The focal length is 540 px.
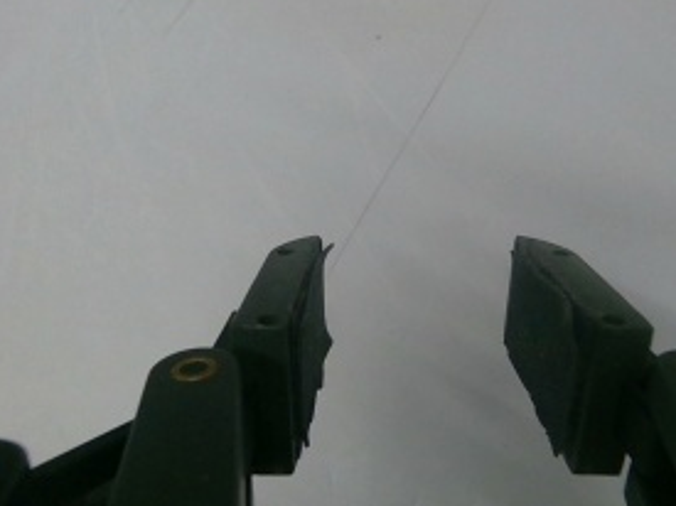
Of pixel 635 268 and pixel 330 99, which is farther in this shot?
pixel 330 99

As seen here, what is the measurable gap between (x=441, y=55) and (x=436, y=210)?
0.061 meters

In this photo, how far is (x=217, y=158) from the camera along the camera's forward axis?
0.636ft

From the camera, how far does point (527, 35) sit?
0.180m

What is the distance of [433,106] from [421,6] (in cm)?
4.7

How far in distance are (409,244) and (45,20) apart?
8.09 inches

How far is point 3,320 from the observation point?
0.626 feet

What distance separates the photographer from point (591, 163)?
0.156 metres

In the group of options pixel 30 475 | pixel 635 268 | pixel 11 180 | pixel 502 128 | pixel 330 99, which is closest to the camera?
pixel 30 475

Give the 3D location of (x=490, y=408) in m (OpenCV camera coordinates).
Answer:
(0.040, 0.041, 0.136)

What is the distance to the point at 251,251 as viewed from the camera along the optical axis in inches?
6.88

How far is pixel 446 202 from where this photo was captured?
163mm

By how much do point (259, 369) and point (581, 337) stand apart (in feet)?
0.150

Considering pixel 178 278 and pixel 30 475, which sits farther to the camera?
pixel 178 278

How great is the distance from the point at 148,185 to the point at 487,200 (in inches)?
4.70

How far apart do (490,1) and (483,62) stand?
0.028 m

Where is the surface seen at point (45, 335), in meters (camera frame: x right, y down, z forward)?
(-0.097, 0.028, 0.184)

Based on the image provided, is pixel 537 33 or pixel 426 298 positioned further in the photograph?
pixel 537 33

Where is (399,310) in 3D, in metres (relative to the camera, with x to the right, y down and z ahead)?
(0.018, 0.017, 0.154)

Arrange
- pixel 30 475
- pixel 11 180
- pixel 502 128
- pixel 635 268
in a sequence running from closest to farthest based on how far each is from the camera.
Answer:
pixel 30 475 → pixel 635 268 → pixel 502 128 → pixel 11 180

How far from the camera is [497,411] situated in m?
0.136

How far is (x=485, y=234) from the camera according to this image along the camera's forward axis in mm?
156

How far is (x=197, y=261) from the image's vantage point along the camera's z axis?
17.9 cm
